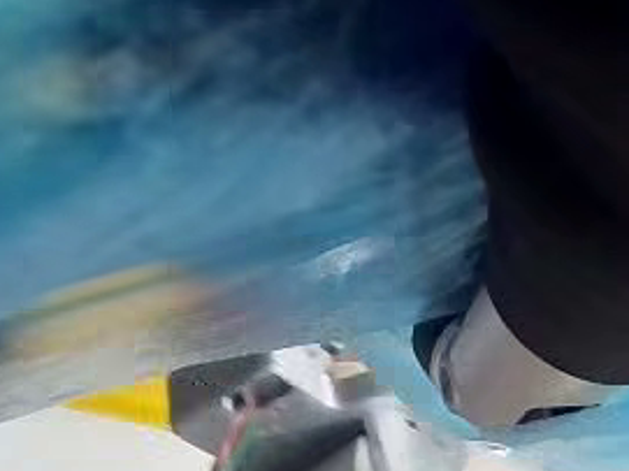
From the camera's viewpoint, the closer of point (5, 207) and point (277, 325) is point (5, 207).
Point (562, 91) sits 6.9 centimeters from the camera.
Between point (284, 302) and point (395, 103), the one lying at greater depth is point (284, 302).
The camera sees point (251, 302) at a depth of 11.9 centimeters.
